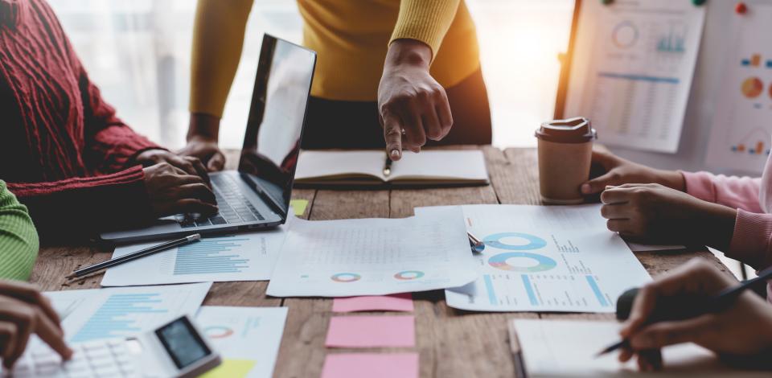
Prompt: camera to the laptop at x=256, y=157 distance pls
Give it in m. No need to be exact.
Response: 1.36 m.

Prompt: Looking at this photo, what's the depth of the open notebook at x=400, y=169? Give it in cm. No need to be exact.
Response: 140 cm.

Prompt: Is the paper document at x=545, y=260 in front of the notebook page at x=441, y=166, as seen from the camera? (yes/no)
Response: Yes.

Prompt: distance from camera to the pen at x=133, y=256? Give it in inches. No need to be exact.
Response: 44 in.

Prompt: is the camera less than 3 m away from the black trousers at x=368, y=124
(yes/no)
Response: Yes.

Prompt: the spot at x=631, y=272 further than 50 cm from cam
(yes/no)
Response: Yes.

